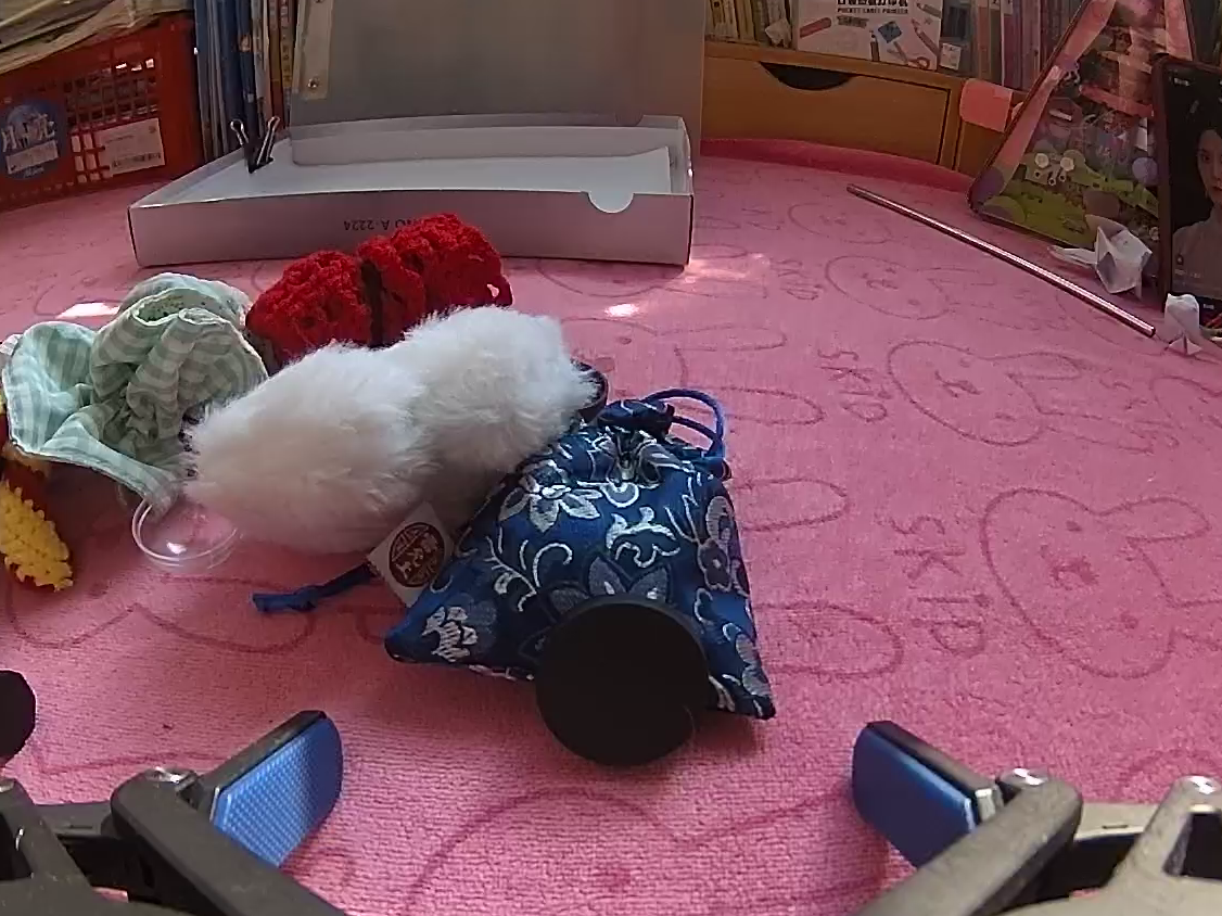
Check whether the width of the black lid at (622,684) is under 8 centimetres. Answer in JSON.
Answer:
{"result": true}
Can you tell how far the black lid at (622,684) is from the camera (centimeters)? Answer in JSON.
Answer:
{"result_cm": 15.0}
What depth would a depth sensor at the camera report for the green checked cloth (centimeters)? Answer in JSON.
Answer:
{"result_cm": 20.1}
